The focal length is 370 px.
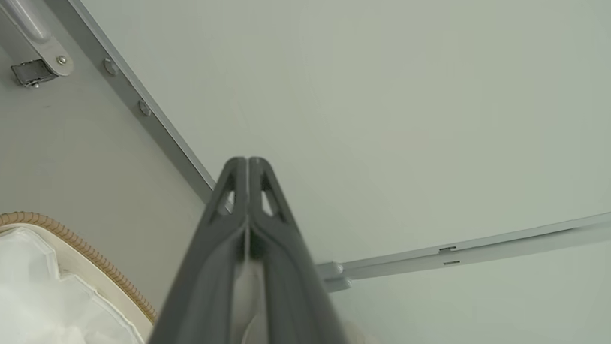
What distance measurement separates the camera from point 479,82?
2.091 ft

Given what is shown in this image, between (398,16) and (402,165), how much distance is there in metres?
0.29

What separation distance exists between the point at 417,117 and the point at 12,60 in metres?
0.69

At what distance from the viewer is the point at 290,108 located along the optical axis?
67.9cm

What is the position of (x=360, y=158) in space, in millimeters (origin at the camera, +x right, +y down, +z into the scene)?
(106, -29, 749)

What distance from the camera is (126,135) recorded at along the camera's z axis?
2.257ft

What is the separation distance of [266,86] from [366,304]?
0.71 meters

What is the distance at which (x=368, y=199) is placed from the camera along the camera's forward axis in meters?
0.82

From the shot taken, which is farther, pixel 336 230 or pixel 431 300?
pixel 431 300

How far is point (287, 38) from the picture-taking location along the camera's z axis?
0.59 metres

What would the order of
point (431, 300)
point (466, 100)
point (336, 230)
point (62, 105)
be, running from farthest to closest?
point (431, 300), point (336, 230), point (466, 100), point (62, 105)

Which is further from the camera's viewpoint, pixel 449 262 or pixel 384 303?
pixel 384 303

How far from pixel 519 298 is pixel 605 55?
0.64 metres

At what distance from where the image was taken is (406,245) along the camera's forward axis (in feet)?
3.00

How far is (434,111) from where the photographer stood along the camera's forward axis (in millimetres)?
677

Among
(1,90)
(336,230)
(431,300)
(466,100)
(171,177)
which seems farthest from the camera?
(431,300)

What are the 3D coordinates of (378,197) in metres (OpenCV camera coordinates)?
(0.151, 0.051, 0.816)

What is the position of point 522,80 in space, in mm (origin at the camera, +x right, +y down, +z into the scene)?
(341, -147, 633)

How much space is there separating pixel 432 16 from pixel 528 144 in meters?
0.31

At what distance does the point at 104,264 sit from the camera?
406 millimetres

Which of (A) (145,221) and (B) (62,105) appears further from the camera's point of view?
(A) (145,221)

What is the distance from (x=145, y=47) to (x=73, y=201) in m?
0.29

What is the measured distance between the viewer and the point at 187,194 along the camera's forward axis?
0.83 m
